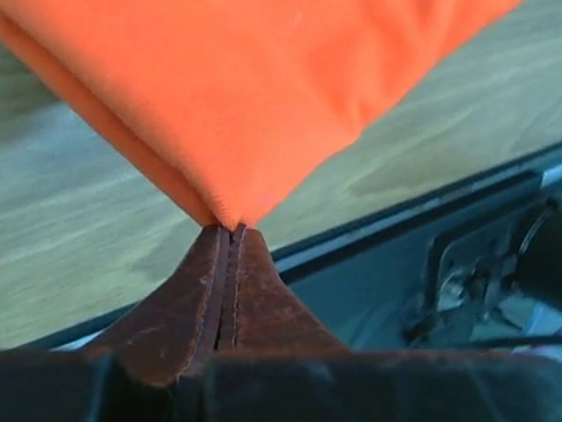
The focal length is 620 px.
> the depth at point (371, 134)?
Approximately 27.9 cm.
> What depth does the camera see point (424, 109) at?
Estimated at 29.6 cm.
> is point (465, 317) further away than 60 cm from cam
No
